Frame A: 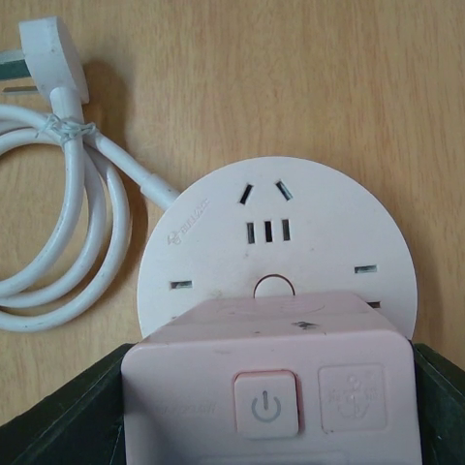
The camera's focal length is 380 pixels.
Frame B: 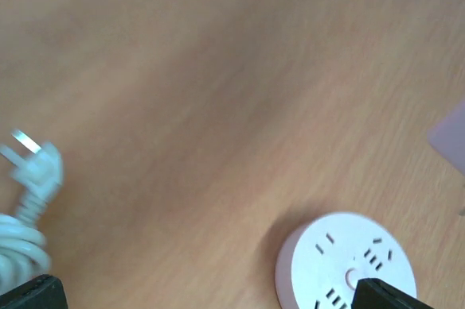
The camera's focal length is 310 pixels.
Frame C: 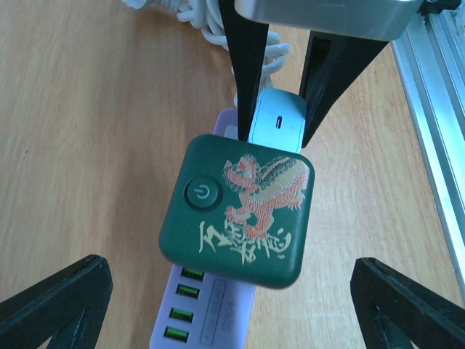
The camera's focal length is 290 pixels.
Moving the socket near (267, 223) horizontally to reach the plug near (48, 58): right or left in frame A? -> Left.
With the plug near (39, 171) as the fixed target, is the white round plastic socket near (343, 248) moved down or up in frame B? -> Up.
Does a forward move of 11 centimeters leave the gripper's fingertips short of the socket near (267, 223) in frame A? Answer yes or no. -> No.
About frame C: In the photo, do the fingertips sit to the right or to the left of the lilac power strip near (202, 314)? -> Right.
